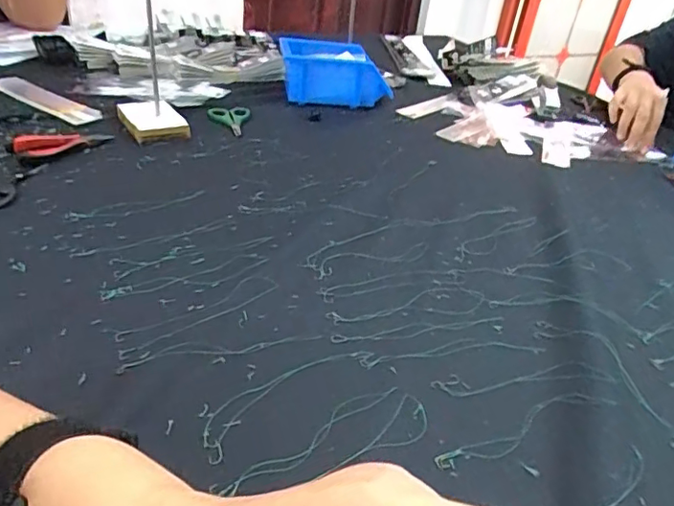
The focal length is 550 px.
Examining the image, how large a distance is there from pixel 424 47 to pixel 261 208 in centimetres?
94.5

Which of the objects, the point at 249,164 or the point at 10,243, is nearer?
the point at 10,243

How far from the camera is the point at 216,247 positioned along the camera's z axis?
52.6cm

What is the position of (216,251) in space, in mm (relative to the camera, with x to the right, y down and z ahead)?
(-114, -1, 519)

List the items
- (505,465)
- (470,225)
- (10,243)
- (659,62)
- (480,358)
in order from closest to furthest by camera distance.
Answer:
1. (505,465)
2. (480,358)
3. (10,243)
4. (470,225)
5. (659,62)

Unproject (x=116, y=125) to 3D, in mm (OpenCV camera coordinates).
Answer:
(-292, -169, 722)

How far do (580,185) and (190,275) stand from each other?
0.553m

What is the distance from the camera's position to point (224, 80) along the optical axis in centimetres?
92.5

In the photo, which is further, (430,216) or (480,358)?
(430,216)

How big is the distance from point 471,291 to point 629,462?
0.658 ft

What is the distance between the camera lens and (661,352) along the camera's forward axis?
471 mm

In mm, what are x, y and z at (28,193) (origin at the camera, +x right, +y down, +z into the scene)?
(-321, -62, 568)

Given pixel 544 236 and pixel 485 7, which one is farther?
pixel 485 7

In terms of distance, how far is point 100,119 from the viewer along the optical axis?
0.736m

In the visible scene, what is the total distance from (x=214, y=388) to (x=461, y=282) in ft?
0.853

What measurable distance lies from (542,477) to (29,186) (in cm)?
55.5

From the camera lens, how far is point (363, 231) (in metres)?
0.584

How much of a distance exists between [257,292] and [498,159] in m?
0.492

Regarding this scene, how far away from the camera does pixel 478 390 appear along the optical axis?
410mm

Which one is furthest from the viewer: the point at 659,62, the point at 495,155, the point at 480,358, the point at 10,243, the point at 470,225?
the point at 659,62

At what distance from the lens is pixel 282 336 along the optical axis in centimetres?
43.4

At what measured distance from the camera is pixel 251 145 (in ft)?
2.439

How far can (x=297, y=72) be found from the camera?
895mm
